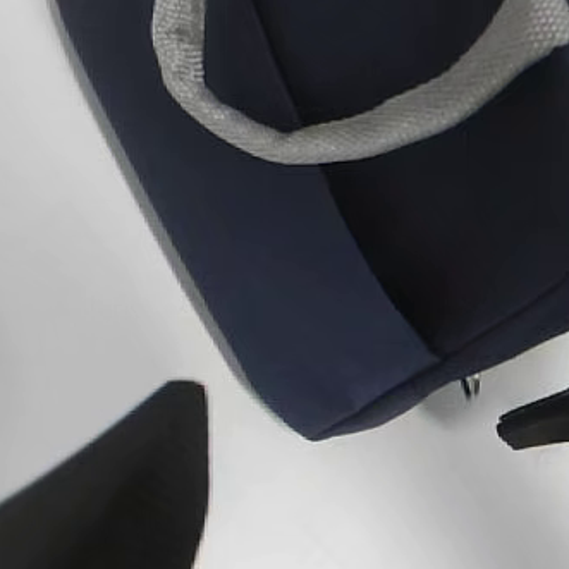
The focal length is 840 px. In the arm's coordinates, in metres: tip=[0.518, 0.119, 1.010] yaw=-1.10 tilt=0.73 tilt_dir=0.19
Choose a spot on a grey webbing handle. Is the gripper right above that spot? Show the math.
Grey webbing handle: at (532, 23)
Spot straight below the gripper: (263, 507)
Error right in the image ≈ 0.040 m
Error up in the image ≈ 0.107 m
Image right, in the arm's axes = (cos(yaw), sin(yaw)) = (cos(-1.10), sin(-1.10)) = (0.454, -0.891)
Image up, in the arm's axes = (-sin(yaw), cos(yaw)) = (0.891, 0.454)
Move = error right × image right + error up × image up = 0.040 × (0.454, -0.891) + 0.107 × (0.891, 0.454) = (0.113, 0.013) m
Goal = tip + move = (0.518, 0.119) + (0.113, 0.013) = (0.631, 0.132) m
Length of the move = √(0.113² + 0.013²) = 0.114 m
Lined up (within 0.02 m)? 0.114 ≥ 0.02, so no
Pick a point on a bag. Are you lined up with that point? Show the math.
Bag: at (387, 81)
Spot straight below the gripper: (263, 507)
Error right in the image ≈ 0.016 m
Error up in the image ≈ 0.114 m
Image right, in the arm's axes = (cos(yaw), sin(yaw)) = (cos(-1.10), sin(-1.10)) = (0.454, -0.891)
Image up, in the arm's axes = (-sin(yaw), cos(yaw)) = (0.891, 0.454)
Move = error right × image right + error up × image up = 0.016 × (0.454, -0.891) + 0.114 × (0.891, 0.454) = (0.109, 0.038) m
Goal = tip + move = (0.518, 0.119) + (0.109, 0.038) = (0.627, 0.157) m
Length of the move = √(0.109² + 0.038²) = 0.115 m
Lined up (within 0.02 m)? 0.115 ≥ 0.02, so no
